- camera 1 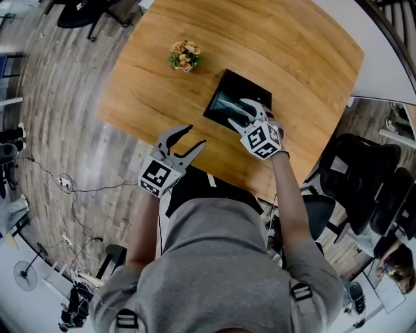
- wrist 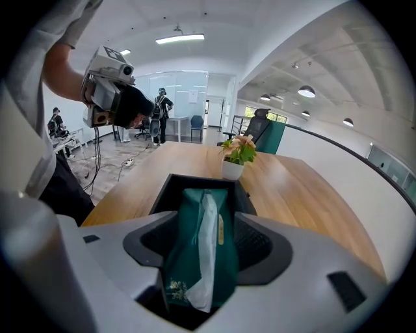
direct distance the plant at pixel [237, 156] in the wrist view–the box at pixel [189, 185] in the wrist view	17cm
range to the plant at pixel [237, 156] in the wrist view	28cm
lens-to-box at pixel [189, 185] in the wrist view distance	17cm
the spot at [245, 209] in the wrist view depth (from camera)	13cm
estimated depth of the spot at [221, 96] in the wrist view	424cm
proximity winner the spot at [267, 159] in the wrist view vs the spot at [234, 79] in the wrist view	the spot at [267, 159] in the wrist view
